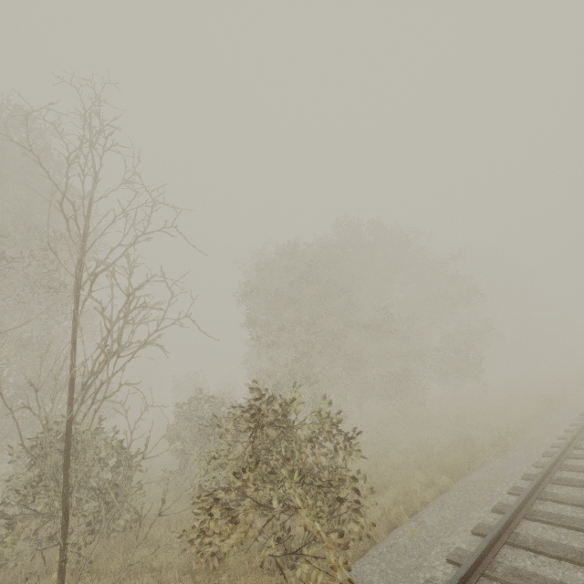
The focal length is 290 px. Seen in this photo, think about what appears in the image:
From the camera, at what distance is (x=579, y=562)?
4.18 metres

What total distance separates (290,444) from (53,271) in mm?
10324

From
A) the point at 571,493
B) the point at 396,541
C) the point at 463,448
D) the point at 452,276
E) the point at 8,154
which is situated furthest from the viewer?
the point at 452,276

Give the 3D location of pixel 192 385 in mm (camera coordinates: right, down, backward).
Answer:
(-10167, 9604, -29984)

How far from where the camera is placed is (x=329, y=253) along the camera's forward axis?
19562 mm

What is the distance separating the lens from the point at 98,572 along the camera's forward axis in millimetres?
6082

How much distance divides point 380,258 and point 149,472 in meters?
19.5

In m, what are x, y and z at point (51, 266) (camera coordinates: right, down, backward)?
(-13.48, -1.41, -16.38)

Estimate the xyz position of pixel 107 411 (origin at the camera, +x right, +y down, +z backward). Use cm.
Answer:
(-1261, 812, -1992)

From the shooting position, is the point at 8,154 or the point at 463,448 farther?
the point at 8,154

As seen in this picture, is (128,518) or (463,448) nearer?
(128,518)

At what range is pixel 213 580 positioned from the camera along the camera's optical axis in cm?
545

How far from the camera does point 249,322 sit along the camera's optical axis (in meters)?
14.9

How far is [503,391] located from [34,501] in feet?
92.7

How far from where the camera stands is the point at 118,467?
7.71m

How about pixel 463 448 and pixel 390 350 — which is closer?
pixel 463 448

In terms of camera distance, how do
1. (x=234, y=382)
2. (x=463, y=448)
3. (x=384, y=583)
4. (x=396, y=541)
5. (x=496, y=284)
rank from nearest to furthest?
(x=384, y=583)
(x=396, y=541)
(x=463, y=448)
(x=496, y=284)
(x=234, y=382)

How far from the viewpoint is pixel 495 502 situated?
6246 millimetres

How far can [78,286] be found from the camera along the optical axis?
18.6 ft

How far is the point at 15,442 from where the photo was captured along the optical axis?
12867mm
